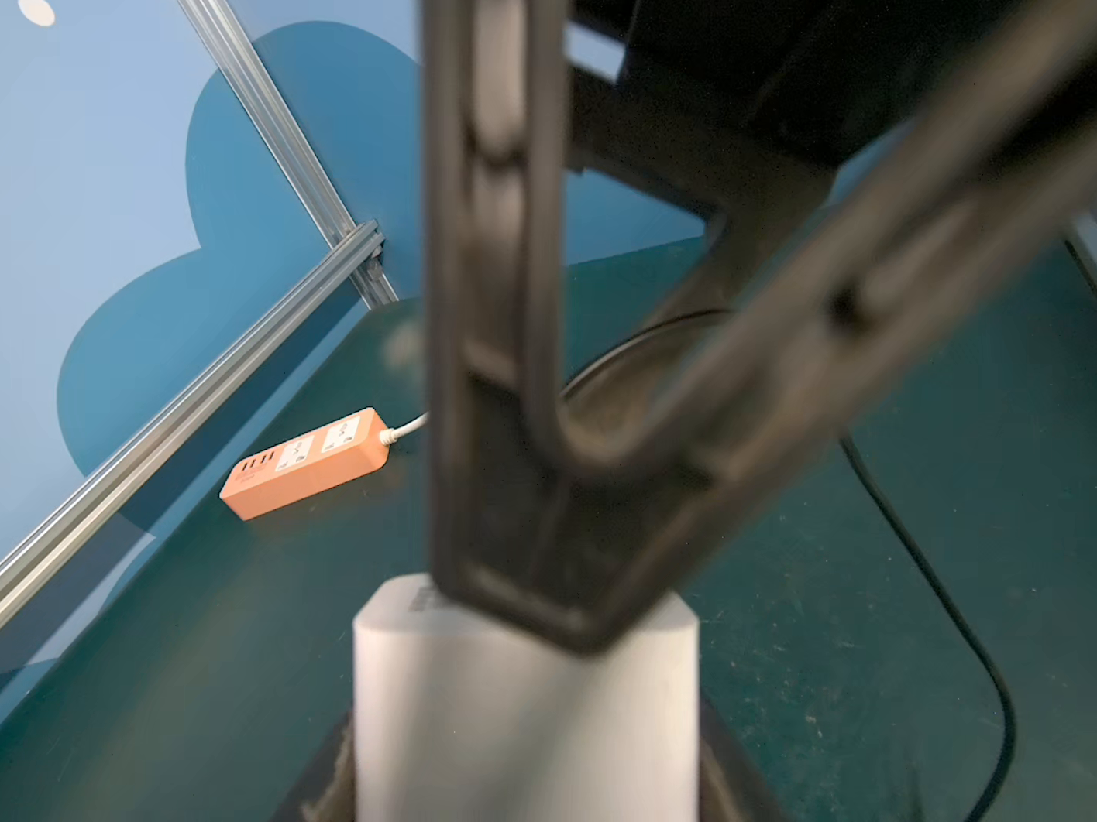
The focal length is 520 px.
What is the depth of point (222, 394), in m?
0.534
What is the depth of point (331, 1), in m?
0.533
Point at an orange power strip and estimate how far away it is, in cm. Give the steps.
Position in the image: (307, 465)
Opposite edges: (294, 439), (316, 493)
Span in pixels = √((316 - 294)² + (493 - 439)²) = 58 px
Real span ≈ 5.0 cm
Depth = focal length · real span / span in pixels = 520 · 5.0 / 58 = 44.8 cm
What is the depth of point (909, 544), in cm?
23.5
